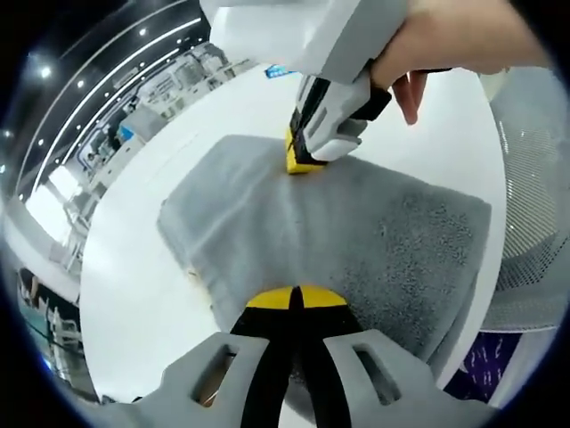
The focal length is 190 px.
Input: In this image, which is closer: the point at (x=289, y=189) or the point at (x=328, y=100)?
Output: the point at (x=328, y=100)
Input: Let me know the depth of the point at (x=288, y=311).
Output: 3.1 inches
Input: If I'm looking through this camera, how far away is the point at (x=411, y=102)?
Output: 3.9 inches
Input: hey which is further back, the point at (x=349, y=169) or the point at (x=393, y=100)
Output: the point at (x=393, y=100)
Input: What's the distance to the point at (x=156, y=296) from the camera position?
Output: 6.3 inches
Input: distance the point at (x=288, y=311) and the point at (x=411, y=102)
Output: 5.9 inches
